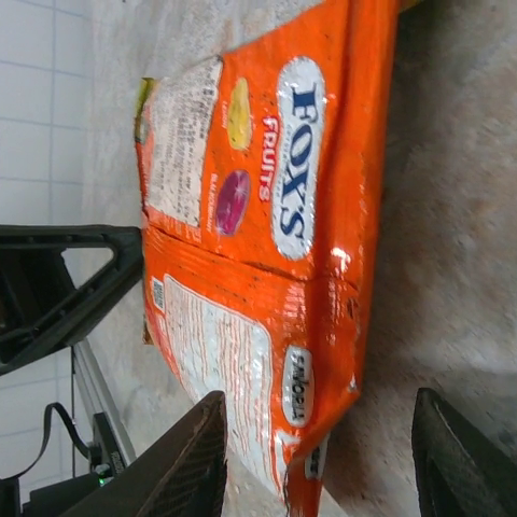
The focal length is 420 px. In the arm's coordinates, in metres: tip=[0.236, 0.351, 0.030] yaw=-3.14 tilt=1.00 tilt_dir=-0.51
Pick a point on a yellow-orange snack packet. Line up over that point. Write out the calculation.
Yellow-orange snack packet: pixel (260, 144)
Where the gripper would land: (332, 410)
Gap right in the image ~ -0.019 m
Gap up in the image ~ 0.063 m
Image right, in the arm's axes = (cos(yaw), sin(yaw)) = (cos(-3.14), sin(-3.14)) = (-1.000, -0.002)
Image up, in the arm's axes = (-sin(yaw), cos(yaw)) = (0.002, -1.000)
Move = gap right * image right + gap up * image up = -0.019 * (-1.000, -0.002) + 0.063 * (0.002, -1.000) = (0.019, -0.063) m
New position = tip + move = (0.236, 0.351) + (0.019, -0.063) = (0.255, 0.288) m
Distance to move = sqrt(0.019**2 + (-0.063)**2) = 0.066 m
Lined up already (within 0.02 m)? 0.066 >= 0.02, so no
